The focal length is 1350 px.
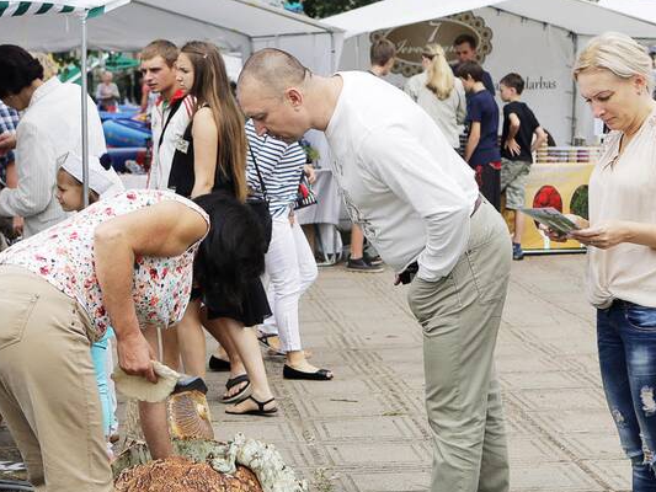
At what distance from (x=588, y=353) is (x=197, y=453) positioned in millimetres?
4968

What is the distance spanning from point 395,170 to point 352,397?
3637mm

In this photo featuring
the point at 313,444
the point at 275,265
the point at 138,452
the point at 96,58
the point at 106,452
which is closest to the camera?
the point at 106,452

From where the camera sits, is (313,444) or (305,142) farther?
(305,142)

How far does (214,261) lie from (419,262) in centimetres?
278

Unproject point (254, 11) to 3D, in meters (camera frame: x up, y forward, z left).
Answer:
(2.02, 11.73, 0.64)

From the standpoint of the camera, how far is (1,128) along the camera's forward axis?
7.88 m

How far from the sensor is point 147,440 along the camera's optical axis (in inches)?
172

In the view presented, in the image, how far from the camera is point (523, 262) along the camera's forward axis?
13.4 m

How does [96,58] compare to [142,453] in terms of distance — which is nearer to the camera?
[142,453]

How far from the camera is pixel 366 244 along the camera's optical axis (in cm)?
1327

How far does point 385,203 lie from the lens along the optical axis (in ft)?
14.1

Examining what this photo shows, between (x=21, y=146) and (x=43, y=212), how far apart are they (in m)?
0.33

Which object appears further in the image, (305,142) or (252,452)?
(305,142)

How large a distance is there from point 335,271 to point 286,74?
345 inches

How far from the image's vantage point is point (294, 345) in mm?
8043

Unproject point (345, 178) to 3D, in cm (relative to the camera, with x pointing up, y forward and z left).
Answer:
(21, 433, -5)

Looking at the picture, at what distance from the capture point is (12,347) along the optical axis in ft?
12.1

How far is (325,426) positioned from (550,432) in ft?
3.74

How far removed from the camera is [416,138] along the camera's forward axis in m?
4.19

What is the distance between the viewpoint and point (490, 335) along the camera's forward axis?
4.37 m

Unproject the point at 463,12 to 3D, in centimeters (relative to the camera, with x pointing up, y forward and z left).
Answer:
(266, 1553, -154)

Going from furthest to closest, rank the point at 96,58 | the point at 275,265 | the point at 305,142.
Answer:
the point at 96,58 > the point at 305,142 > the point at 275,265
